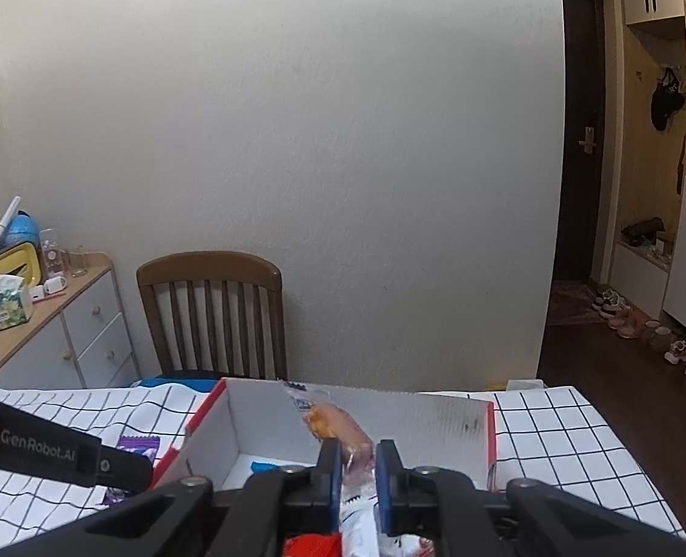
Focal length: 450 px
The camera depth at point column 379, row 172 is 114.1 cm.
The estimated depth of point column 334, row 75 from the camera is 105.5 cm.
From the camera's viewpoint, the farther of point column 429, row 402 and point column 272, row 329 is point column 272, row 329.
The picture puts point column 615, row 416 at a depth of 159.6 cm.
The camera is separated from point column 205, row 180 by 113.7 cm.
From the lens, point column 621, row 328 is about 223.6 cm away.
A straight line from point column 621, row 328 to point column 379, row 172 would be 192.2 cm long.
